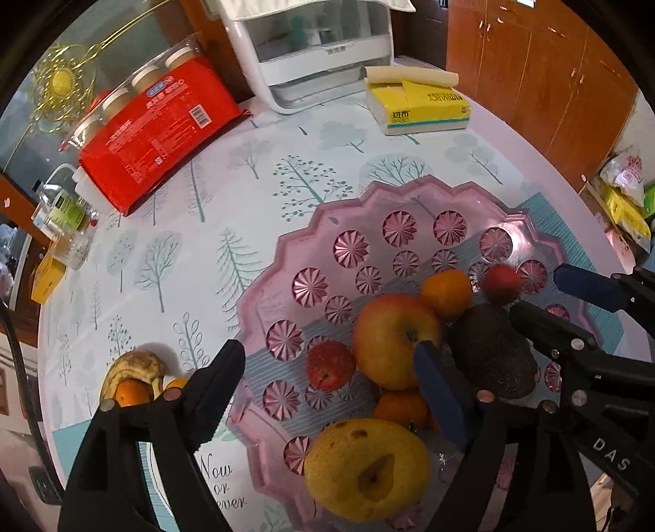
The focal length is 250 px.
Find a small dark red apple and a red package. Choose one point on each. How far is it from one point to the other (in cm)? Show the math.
Small dark red apple: at (330, 365), depth: about 15.1 cm
Red package: at (156, 123), depth: about 27.7 cm
Gap across the image: about 40.9 cm
Depth gap = 27.7 - 15.1 = 12.6 cm
Total distance = sqrt(gap across the image^2 + depth gap^2) = sqrt(40.9^2 + 12.6^2) = 42.8 cm
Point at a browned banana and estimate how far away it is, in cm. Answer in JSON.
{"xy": [131, 368], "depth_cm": 19.4}
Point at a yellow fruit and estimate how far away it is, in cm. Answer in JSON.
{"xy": [369, 467], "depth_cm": 9.9}
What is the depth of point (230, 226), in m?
0.279
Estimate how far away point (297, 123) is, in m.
0.345
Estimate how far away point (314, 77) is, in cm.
30.6
